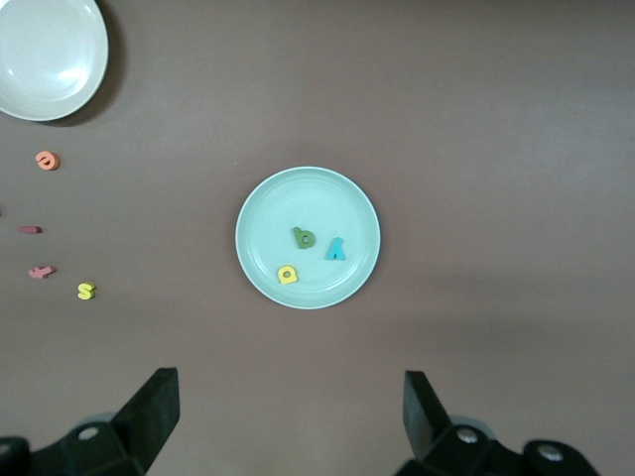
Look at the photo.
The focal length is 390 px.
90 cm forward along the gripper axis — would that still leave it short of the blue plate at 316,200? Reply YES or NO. NO
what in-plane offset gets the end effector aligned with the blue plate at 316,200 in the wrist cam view Right: 0.9 cm, then up: 7.0 cm
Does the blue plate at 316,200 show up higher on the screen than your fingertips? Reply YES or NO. YES
